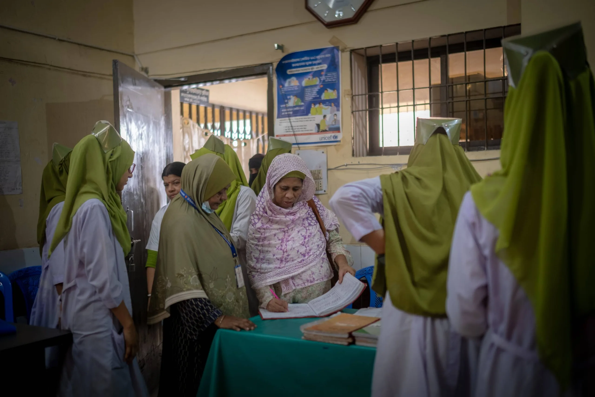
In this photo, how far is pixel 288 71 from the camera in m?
3.71

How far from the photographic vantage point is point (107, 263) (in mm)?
1927

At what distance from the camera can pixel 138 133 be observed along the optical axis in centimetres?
369

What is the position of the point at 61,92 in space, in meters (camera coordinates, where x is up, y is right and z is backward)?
(0.93, -2.09, -3.92)

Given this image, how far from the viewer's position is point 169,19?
13.7ft

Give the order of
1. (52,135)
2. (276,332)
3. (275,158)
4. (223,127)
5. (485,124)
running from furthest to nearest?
1. (223,127)
2. (52,135)
3. (485,124)
4. (275,158)
5. (276,332)

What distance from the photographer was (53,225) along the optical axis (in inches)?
90.0

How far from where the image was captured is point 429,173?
59.1 inches

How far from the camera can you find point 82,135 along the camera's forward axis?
13.3 feet

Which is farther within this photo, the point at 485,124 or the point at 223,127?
the point at 223,127

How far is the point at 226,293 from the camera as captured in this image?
2.12m

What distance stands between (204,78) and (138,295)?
1967 mm

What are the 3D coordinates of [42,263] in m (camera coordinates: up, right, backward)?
(-0.34, -1.32, -2.30)

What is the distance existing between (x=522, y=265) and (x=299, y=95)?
9.48ft

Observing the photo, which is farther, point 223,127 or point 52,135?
point 223,127

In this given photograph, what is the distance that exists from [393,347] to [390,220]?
399 mm

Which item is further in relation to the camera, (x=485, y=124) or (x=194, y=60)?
(x=194, y=60)

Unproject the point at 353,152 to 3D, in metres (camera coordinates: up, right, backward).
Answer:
(0.37, 0.45, -3.55)

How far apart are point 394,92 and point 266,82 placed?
3873mm

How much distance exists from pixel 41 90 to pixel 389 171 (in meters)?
3.01

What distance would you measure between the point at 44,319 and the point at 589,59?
350 centimetres

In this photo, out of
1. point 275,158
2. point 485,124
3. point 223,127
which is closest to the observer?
point 275,158

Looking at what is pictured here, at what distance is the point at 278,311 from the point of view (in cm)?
214
